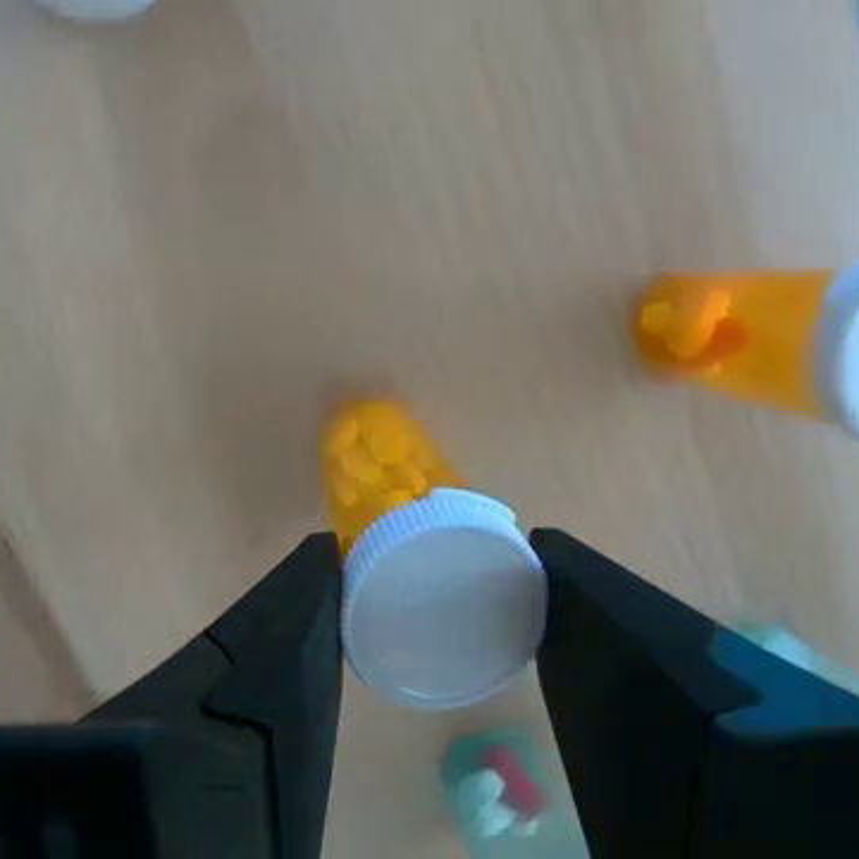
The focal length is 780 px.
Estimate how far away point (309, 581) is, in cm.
8.7
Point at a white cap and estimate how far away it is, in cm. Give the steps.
Location: (442, 619)
Edge pixels: (443, 490), (443, 707)
Size in the image = 707 − 490 = 217 px
Actual size ≈ 2.7 cm
Depth = focal length × actual size ÷ size in the image = 780 × 2.7 ÷ 217 = 9.7 cm
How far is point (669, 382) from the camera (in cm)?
16.6
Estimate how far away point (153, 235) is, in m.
0.143
